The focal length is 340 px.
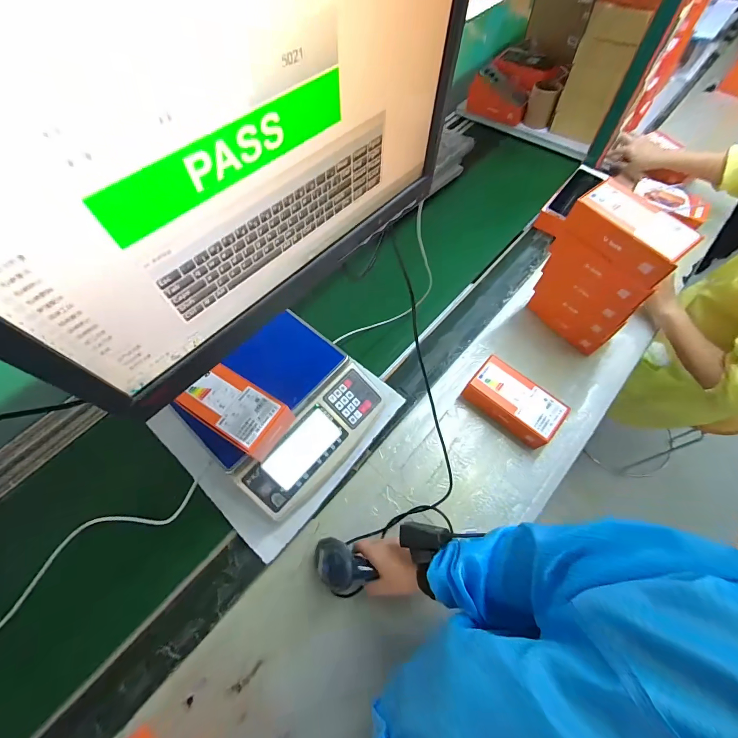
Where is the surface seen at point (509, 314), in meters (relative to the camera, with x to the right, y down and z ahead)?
(0.334, -0.129, 0.815)

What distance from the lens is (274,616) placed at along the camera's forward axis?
22.55 inches

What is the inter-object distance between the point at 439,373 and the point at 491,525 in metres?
0.32

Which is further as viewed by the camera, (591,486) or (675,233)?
(591,486)

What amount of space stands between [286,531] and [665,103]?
2.04m

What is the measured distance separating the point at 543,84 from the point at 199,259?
1385mm

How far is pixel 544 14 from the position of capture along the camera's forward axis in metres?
1.21

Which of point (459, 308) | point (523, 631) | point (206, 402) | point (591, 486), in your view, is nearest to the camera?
point (523, 631)

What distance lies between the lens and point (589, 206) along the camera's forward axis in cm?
58.1

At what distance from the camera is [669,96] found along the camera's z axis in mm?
1380

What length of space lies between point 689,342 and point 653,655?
0.81m

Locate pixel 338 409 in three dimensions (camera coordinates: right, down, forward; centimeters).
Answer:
(-5.7, 7.6, 63.9)

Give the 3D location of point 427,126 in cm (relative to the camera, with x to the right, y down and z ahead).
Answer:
(5.5, -22.4, 31.8)

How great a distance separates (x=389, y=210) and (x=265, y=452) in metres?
0.41

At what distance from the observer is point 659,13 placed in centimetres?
75.4

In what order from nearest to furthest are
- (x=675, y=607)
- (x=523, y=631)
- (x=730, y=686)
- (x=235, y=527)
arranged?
(x=730, y=686) → (x=675, y=607) → (x=523, y=631) → (x=235, y=527)

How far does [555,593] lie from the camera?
1.055 feet

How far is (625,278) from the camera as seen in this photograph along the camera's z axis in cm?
59.7

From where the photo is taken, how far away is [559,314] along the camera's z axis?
0.75 metres

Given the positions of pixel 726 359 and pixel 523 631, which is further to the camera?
pixel 726 359

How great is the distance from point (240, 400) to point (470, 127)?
4.193ft

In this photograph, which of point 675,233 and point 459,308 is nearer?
point 675,233

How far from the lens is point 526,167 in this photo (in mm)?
1177
